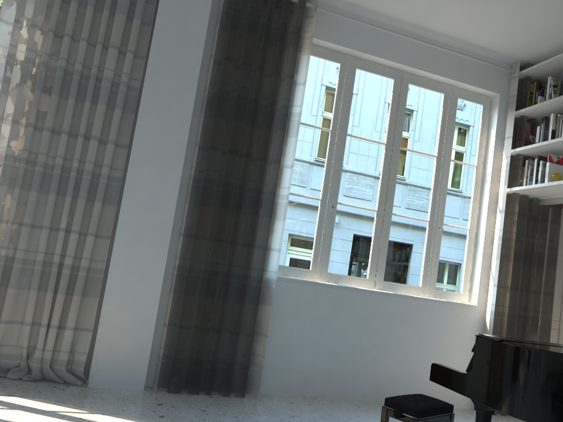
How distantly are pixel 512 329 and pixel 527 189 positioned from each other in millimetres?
1258

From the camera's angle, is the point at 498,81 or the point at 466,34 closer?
the point at 466,34

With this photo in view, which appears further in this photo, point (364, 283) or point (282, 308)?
point (364, 283)

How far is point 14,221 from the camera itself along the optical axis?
3.27 m

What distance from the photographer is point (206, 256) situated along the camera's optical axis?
3692 mm

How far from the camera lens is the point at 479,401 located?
2.20m

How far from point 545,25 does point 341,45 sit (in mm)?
1638

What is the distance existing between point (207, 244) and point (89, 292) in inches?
34.9

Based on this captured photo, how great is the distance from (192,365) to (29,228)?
146 cm

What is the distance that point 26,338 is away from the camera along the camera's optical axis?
3.20m

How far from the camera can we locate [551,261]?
4525 millimetres

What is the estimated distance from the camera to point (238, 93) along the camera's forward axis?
3.71 meters

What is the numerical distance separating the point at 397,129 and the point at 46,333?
3.25 metres

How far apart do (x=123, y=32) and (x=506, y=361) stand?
3.25 metres

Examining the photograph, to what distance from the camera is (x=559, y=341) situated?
4.51 metres

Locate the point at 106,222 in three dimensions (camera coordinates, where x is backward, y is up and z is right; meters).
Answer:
(-3.45, -0.04, -1.23)

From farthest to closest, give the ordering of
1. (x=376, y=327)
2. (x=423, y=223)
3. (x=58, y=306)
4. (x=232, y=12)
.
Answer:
(x=423, y=223)
(x=376, y=327)
(x=232, y=12)
(x=58, y=306)

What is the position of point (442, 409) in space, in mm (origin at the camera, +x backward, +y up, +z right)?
(-2797, -1102, 926)

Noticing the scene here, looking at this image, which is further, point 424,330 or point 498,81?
point 498,81

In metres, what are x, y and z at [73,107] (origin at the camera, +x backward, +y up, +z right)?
(-3.39, 0.76, -1.44)

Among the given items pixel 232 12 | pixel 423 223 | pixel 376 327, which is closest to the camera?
pixel 232 12

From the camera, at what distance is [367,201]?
425 centimetres

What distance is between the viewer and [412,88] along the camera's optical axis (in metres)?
4.45
